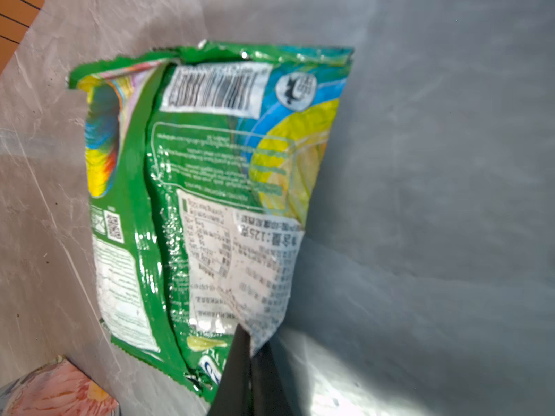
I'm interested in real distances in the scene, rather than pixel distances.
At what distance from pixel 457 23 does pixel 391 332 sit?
93 mm

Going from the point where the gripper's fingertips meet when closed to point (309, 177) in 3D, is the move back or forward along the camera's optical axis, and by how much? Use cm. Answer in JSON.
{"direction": "back", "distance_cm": 2.0}

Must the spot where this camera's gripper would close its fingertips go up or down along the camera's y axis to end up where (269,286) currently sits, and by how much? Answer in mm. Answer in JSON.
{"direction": "up", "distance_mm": 25}

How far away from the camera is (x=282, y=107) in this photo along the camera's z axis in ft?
0.231

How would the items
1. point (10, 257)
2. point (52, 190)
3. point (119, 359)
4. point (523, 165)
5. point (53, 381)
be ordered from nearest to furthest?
point (523, 165), point (119, 359), point (53, 381), point (52, 190), point (10, 257)

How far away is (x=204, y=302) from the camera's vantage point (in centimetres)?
9.0

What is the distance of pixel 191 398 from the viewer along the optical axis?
5.30 inches

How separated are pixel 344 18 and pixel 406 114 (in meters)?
0.041

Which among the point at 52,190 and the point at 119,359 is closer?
the point at 119,359

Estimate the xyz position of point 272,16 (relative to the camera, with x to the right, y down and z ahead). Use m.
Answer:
(-0.003, -0.078, 0.099)

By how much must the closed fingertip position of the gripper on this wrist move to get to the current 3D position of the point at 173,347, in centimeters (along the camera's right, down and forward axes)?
(-3.5, 1.2, 0.9)

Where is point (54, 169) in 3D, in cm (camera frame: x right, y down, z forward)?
(-22.9, -3.7, 21.2)

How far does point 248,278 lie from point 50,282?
29.0 centimetres

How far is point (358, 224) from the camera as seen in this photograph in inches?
3.53

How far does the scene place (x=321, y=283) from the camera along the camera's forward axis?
9.7 centimetres

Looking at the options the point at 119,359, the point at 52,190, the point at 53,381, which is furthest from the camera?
the point at 52,190

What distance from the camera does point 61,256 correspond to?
21.2 cm

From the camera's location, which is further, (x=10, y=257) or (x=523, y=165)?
(x=10, y=257)

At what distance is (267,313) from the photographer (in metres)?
0.077

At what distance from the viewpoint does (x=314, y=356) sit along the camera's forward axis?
10.0cm

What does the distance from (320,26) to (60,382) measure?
0.317m

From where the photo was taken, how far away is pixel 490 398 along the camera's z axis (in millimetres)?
78

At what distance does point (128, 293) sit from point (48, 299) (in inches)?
9.28

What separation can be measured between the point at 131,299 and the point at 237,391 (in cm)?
7.0

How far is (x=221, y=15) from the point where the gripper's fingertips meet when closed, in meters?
0.139

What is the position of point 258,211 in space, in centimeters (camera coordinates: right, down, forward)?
(-0.6, 0.1, 7.2)

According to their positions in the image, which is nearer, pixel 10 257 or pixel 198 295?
pixel 198 295
